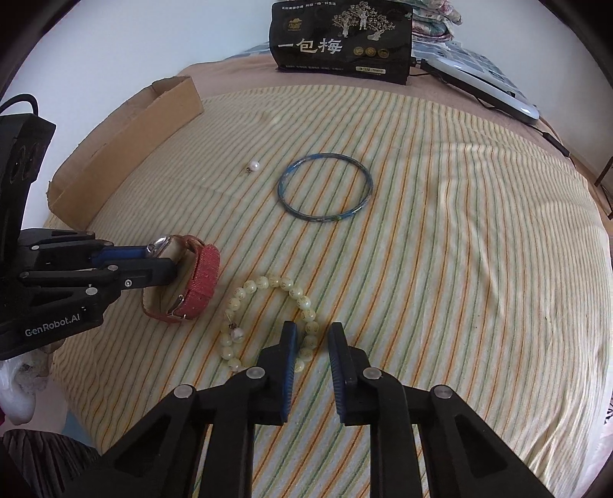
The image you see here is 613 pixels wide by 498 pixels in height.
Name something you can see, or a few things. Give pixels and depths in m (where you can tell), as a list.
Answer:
- pearl earring [254,165]: 0.181 m
- white ring light [486,88]
- pale bead bracelet [267,282]
- black snack bag [340,42]
- blue bangle [325,191]
- watch [199,279]: 0.122 m

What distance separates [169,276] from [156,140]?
0.729 feet

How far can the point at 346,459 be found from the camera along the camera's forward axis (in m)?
0.091

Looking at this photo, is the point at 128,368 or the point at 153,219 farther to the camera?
the point at 153,219

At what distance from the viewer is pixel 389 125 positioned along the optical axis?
0.196m

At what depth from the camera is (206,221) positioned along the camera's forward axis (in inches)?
6.54

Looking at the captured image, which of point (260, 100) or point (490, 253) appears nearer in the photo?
point (490, 253)

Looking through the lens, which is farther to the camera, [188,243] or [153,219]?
[153,219]

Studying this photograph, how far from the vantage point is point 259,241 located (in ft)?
0.499

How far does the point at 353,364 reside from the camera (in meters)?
0.084

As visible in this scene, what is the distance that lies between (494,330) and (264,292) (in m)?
0.145

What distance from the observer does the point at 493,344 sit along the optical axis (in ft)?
0.345

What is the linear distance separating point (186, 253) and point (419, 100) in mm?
313

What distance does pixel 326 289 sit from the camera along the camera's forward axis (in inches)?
5.25

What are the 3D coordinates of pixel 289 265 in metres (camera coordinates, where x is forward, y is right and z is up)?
(0.143, -0.012, 0.001)

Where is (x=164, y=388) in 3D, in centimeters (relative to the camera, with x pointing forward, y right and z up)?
(11.5, -9.1, -7.7)

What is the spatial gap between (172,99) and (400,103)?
286 millimetres

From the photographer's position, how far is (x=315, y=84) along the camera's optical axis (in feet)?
0.870
